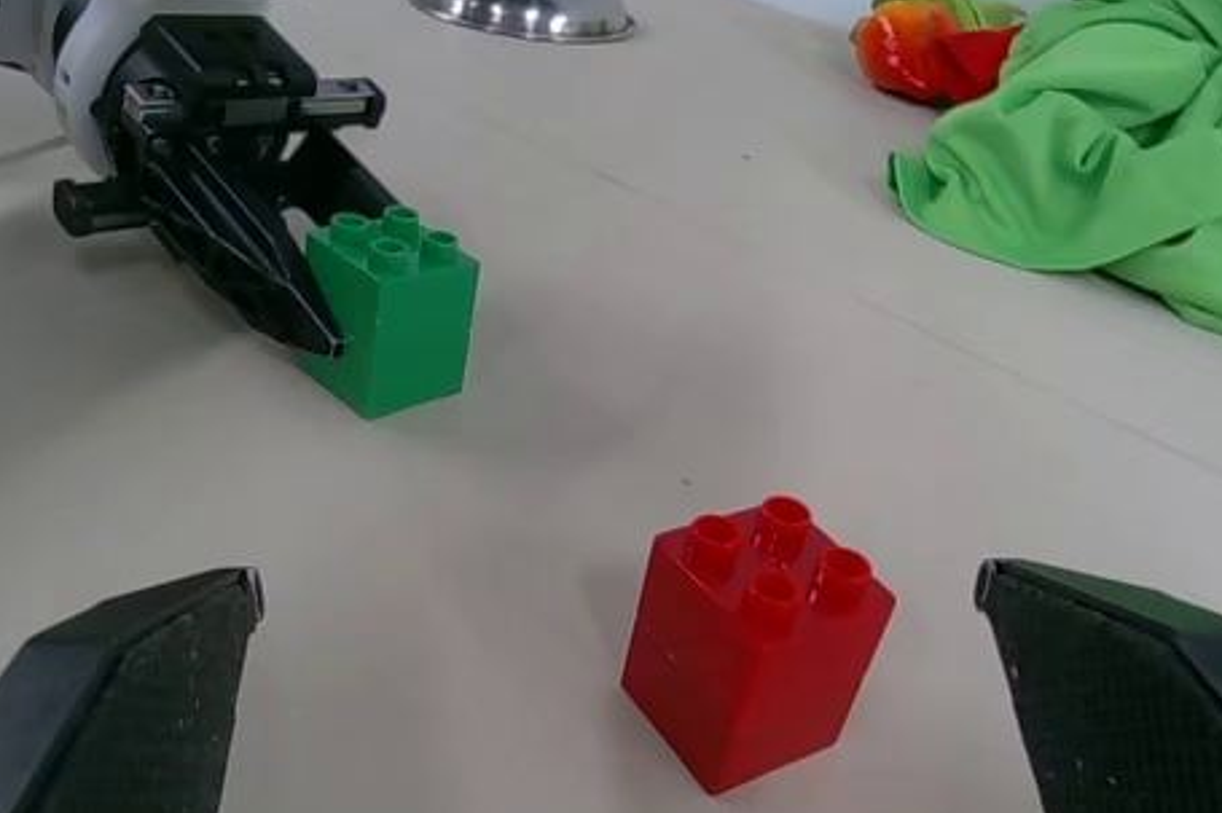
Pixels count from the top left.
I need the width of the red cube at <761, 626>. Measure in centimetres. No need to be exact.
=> around 5 centimetres
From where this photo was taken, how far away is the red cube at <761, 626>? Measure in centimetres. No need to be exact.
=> around 17 centimetres
